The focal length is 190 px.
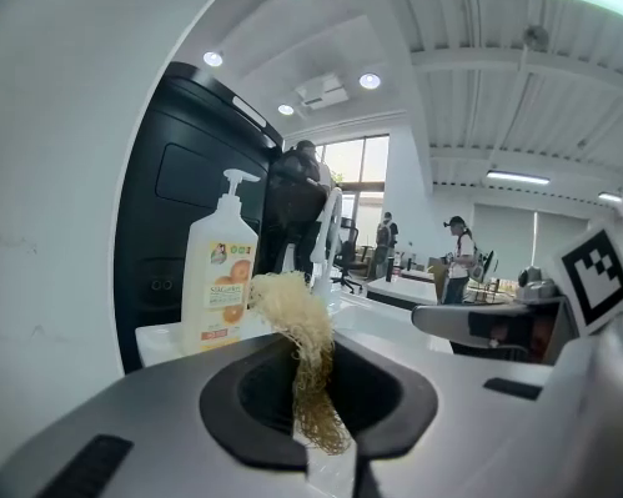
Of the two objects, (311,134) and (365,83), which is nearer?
(365,83)

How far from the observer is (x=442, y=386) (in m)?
0.051

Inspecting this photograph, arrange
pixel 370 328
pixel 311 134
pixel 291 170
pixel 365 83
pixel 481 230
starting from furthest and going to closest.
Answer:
pixel 311 134
pixel 481 230
pixel 365 83
pixel 291 170
pixel 370 328

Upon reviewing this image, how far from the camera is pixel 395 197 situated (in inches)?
185.17

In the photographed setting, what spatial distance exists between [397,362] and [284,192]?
0.915 m

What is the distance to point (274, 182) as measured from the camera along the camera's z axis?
2.766 ft

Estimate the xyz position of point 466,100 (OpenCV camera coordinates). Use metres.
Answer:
(2.005, -1.903, 1.598)

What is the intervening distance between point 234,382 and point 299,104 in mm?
5990

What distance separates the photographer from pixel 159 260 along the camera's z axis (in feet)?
1.130

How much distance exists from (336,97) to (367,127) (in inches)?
46.17

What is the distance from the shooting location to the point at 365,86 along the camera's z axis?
3.255m

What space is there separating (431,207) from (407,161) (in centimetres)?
140.5

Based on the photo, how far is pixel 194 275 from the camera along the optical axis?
0.230 metres

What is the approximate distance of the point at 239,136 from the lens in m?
0.474

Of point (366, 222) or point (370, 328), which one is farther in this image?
point (366, 222)

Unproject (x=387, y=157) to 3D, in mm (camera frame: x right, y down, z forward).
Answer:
(2148, -2561, 4748)

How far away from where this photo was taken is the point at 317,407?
88 mm

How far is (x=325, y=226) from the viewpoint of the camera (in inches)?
14.17

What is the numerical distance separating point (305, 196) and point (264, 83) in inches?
194.80

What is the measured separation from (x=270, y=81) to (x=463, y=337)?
18.671 ft

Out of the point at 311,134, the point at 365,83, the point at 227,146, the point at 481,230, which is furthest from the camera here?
the point at 311,134

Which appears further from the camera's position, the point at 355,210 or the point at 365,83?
the point at 355,210

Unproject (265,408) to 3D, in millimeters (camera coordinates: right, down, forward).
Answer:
(-21, 74, 71)
